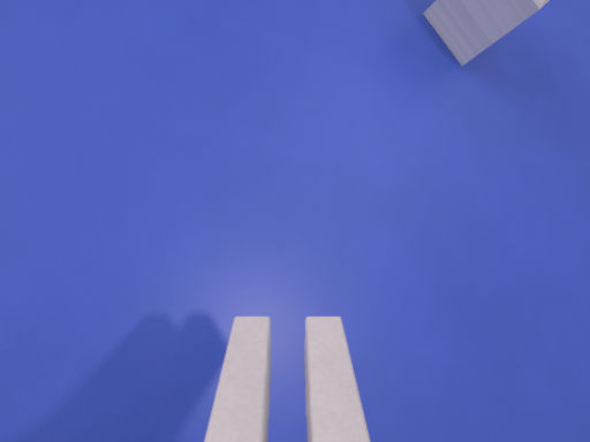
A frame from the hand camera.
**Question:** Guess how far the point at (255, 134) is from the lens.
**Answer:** 14.0 centimetres

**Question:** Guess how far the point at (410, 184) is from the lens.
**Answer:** 16.3 centimetres

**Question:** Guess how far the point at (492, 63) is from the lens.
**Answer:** 20.0 centimetres

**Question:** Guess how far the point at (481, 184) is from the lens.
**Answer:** 17.9 centimetres

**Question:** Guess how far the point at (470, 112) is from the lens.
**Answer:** 18.6 centimetres

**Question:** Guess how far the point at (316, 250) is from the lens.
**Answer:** 14.0 centimetres

